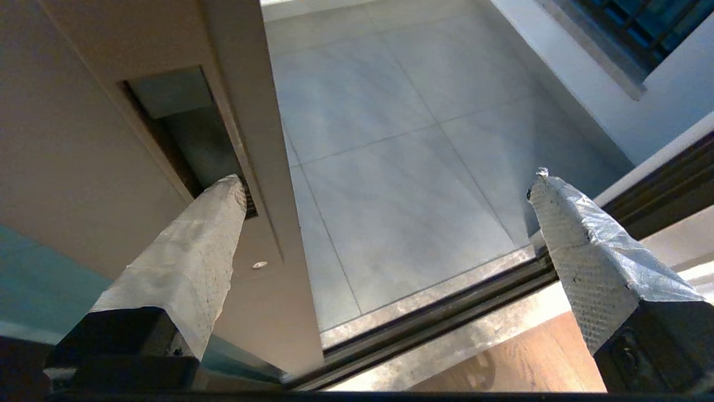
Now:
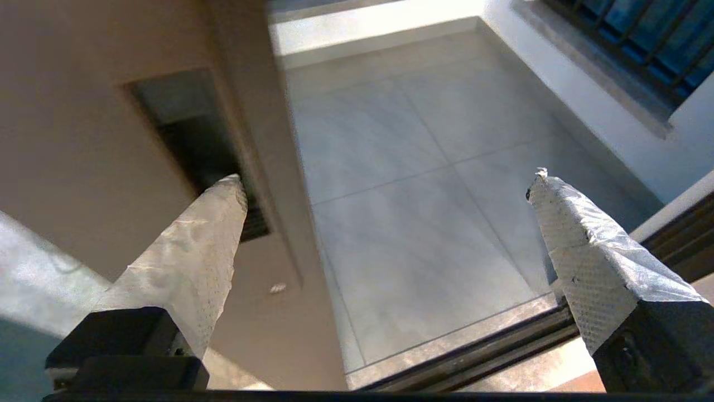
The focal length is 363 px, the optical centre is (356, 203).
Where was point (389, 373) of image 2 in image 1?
[383, 320]
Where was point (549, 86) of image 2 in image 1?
[533, 46]
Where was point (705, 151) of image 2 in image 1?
[673, 113]
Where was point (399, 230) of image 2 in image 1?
[389, 188]
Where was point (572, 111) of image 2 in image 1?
[553, 72]
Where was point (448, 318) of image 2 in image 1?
[437, 270]
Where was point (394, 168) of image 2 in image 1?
[382, 127]
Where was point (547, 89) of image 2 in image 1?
[530, 49]
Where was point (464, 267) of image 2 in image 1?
[451, 222]
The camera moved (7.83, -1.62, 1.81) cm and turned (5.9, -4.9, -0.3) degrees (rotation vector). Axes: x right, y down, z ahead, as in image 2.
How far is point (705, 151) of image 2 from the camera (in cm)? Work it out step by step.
In image 1: (673, 113)
Lens distortion: small
Without the rotation = (673, 113) rotated by (-5.9, 4.9, 0.3) degrees = (725, 148)
Shift in x = 725 - 705 = 20 px
Pixels from centre = 725 - 356 = 369 px
Depth = (focal length * move right - pixels from centre * move ahead) / shift = (363 * 7.83 - 369 * 1.81) / 20 = (2842.29 - 667.89) / 20 = 2174.4 / 20 = 108.7 cm
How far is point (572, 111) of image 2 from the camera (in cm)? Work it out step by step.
In image 1: (553, 72)
Lens distortion: small
Without the rotation = (553, 72) rotated by (-5.9, 4.9, 0.3) degrees = (589, 108)
Shift in x = 589 - 572 = 17 px
Pixels from centre = 589 - 356 = 233 px
Depth = (focal length * move right - pixels from centre * move ahead) / shift = (363 * 7.83 - 233 * 1.81) / 17 = (2842.29 - 421.73) / 17 = 2420.56 / 17 = 142.4 cm
